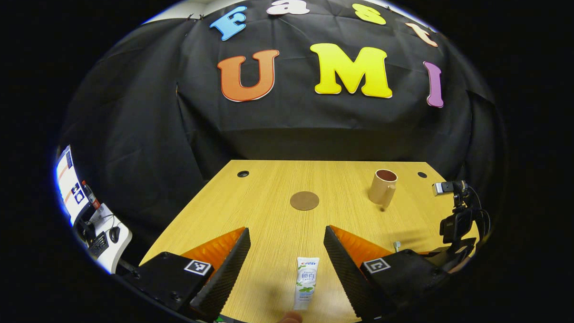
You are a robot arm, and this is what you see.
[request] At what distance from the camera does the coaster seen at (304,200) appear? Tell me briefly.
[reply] Roughly 40 centimeters.
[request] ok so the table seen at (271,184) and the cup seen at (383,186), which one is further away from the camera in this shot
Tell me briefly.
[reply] Farther: the table
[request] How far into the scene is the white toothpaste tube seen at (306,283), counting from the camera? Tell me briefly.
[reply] Somewhere near 18 centimeters.
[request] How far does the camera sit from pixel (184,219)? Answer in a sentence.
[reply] It's 33 centimeters away.
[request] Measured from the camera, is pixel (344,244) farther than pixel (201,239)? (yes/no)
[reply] No
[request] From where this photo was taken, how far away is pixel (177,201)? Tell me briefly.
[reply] About 65 centimeters from the camera.
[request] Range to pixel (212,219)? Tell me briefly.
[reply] Around 35 centimeters.
